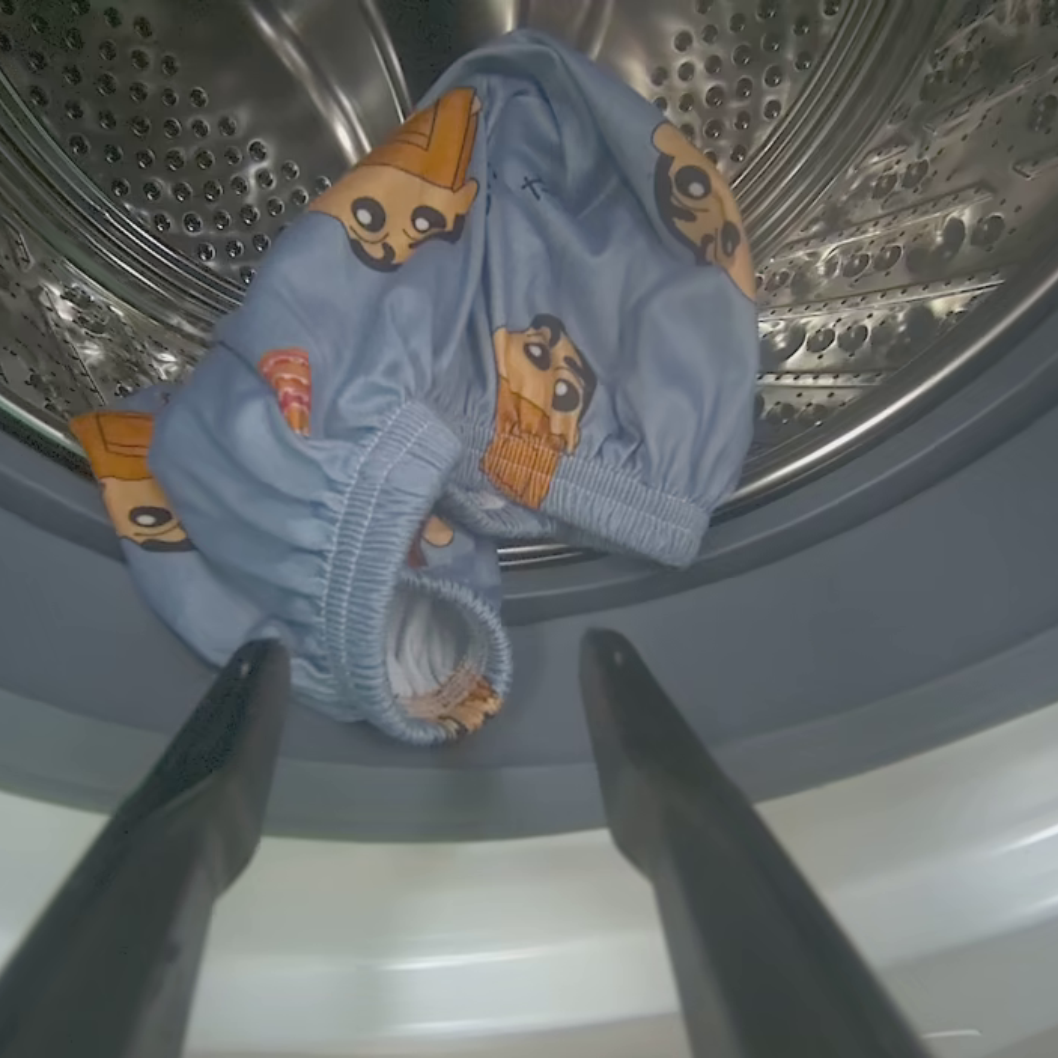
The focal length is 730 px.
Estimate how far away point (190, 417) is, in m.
0.163
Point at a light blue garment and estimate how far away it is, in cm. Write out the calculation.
Pixel: (583, 306)
Endpoints: (252, 623), (717, 172)
Apparent size = √((717 − 252)² + (623 − 172)²) = 648 px
Actual size ≈ 16.0 cm
Depth = focal length × actual size / apparent size = 730 × 16.0 / 648 = 18.0 cm
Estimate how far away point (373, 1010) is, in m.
0.189
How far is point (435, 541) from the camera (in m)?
0.169
